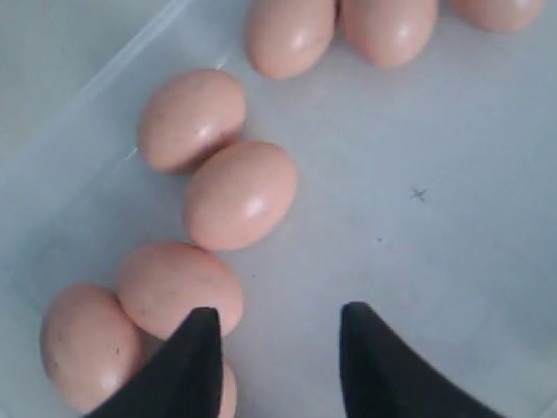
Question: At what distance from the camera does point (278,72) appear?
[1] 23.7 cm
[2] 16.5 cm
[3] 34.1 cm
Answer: 1

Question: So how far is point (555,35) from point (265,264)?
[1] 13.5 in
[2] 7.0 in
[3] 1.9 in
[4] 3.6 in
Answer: 2

